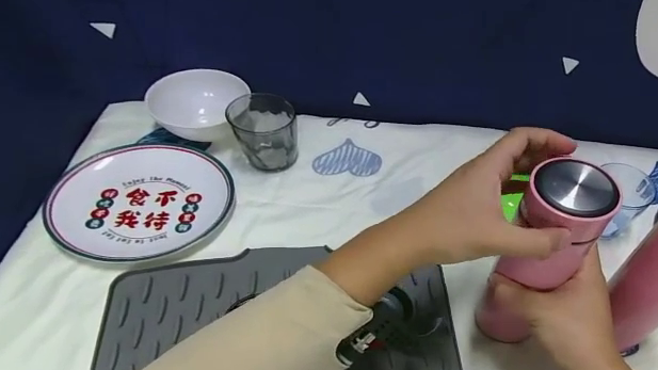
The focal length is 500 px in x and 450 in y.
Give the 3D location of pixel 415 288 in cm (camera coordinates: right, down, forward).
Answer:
(8.5, 11.4, 49.5)

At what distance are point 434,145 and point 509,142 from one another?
320 millimetres

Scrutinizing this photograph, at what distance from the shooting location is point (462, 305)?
0.476m

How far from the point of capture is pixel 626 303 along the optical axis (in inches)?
15.04

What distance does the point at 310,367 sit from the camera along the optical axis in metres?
0.312

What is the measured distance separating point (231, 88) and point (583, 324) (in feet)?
1.669

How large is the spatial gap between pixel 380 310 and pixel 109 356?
0.270 metres

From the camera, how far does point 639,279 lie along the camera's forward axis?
0.366m

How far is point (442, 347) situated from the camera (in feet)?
1.456

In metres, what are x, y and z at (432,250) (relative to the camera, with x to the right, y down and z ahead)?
(0.062, 0.044, 0.304)

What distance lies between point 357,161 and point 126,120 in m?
0.278

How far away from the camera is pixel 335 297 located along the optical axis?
1.001ft

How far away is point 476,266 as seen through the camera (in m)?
0.520

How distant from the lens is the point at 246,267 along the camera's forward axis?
1.722 feet

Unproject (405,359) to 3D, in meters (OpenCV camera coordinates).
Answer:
(0.066, 0.176, 0.437)

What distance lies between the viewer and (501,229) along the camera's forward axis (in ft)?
0.951

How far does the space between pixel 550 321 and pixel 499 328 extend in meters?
0.116
